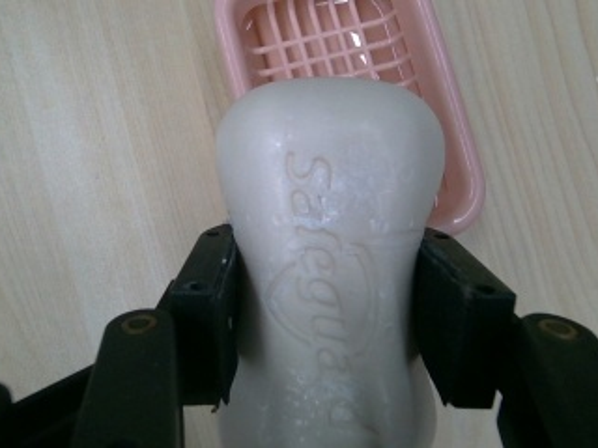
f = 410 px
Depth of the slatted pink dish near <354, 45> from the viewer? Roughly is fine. It's about 173 mm away.
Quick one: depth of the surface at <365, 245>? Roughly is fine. It's 71 mm away.
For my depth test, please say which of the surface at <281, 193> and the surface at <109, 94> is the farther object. The surface at <109, 94>, I'd say.
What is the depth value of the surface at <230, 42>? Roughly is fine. 152 mm or so.
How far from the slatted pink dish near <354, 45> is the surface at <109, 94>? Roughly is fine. Close to 110 mm.
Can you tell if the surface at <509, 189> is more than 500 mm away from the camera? no
